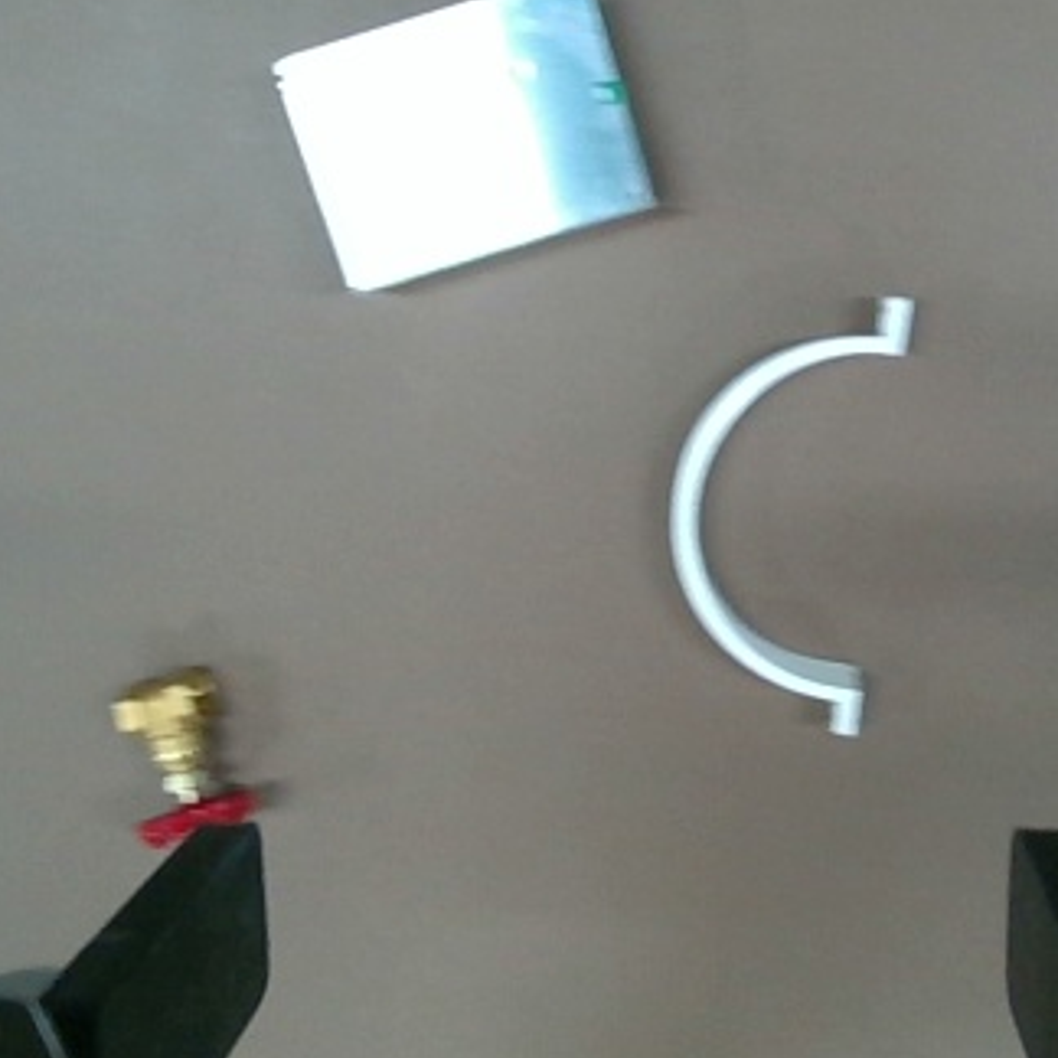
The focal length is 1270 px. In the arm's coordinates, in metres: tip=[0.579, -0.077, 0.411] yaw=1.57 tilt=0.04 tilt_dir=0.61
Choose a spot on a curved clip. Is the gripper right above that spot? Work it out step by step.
Curved clip: at (690, 511)
Going straight down, the gripper lands at: (674, 447)
Error right in the image: about 0.007 m
Error up in the image: about -0.027 m
Image right, in the arm's axes = (cos(yaw), sin(yaw)) = (cos(1.57), sin(1.57)) = (0.001, 1.000)
Image up, in the arm's axes = (-sin(yaw), cos(yaw)) = (-1.000, 0.001)
Move = error right * image right + error up * image up = 0.007 * (0.001, 1.000) + (-0.027) * (-1.000, 0.001) = (0.027, 0.007) m
Target = tip + move = (0.579, -0.077) + (0.027, 0.007) = (0.606, -0.070) m
Distance to move = sqrt(0.027^2 + 0.007^2) = 0.028 m
Lined up (within 0.02 m)? 0.028 >= 0.02, so no
